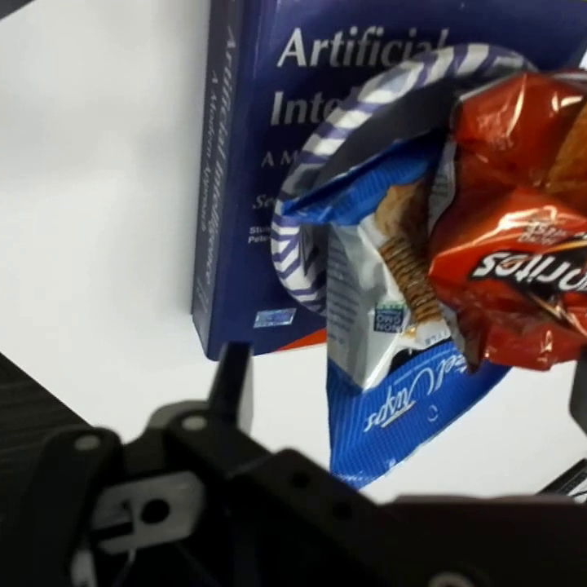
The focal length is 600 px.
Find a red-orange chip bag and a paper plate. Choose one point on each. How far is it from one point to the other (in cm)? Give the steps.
Red-orange chip bag: pixel (552, 149), depth ≈ 24.0 cm
Paper plate: pixel (400, 107), depth ≈ 24.9 cm
Difference in the image plane ≈ 6.2 cm
Depth difference = 24.9 - 24.0 = 0.9 cm
Distance = √(difference in the image plane² + depth difference²) = √(6.2² + 0.9²) = 6.3 cm
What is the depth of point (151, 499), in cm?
11.3
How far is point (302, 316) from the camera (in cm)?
36.2
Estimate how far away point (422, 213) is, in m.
0.266
